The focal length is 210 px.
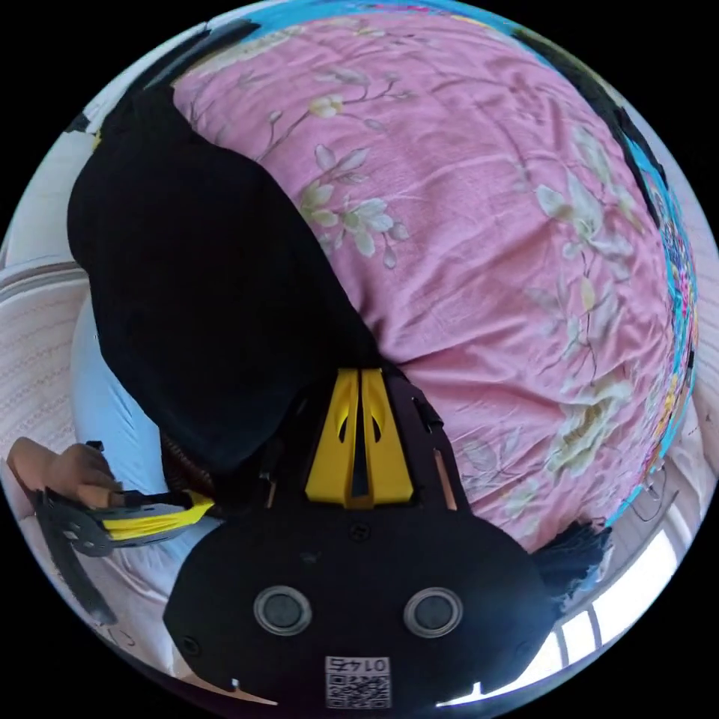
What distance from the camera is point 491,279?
13.7cm

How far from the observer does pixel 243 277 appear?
0.425 feet

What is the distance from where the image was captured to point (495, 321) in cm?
14.7

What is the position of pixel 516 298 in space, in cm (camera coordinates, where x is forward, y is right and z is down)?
(14.0, 13.2, -5.8)

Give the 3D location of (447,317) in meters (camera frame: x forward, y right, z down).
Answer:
(0.146, 0.066, -0.037)

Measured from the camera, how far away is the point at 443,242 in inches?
5.05

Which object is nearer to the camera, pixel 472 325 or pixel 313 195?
pixel 313 195

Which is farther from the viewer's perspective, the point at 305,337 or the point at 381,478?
the point at 305,337

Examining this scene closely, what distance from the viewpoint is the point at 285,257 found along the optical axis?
0.13 metres

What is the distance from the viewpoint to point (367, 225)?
0.413ft

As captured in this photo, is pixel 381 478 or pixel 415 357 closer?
pixel 381 478

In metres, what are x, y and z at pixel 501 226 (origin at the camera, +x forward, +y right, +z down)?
(0.122, 0.114, -0.113)

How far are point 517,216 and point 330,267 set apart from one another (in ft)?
0.54

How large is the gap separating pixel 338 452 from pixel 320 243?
134 millimetres

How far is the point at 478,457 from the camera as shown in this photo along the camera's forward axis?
7.53 inches

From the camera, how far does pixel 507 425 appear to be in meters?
0.18

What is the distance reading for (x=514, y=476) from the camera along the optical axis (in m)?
0.20

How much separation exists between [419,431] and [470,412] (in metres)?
0.12

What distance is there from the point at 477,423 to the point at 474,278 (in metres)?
0.13

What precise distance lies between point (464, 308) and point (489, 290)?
2.7 cm
